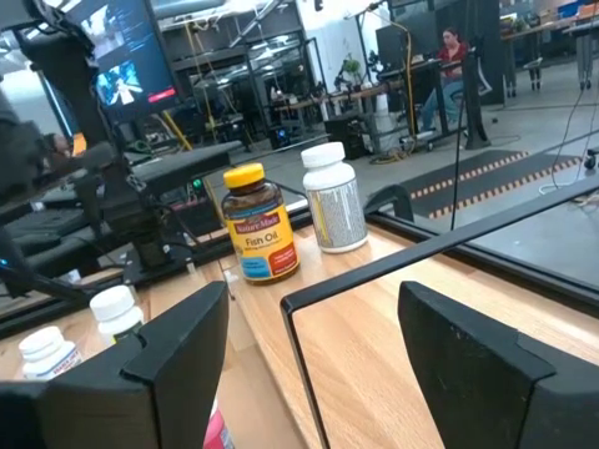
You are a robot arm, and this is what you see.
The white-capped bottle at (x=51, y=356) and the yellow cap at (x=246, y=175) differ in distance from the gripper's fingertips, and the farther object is the yellow cap.
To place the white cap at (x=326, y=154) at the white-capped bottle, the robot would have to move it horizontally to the left in the image.
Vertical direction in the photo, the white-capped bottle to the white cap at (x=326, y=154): up.
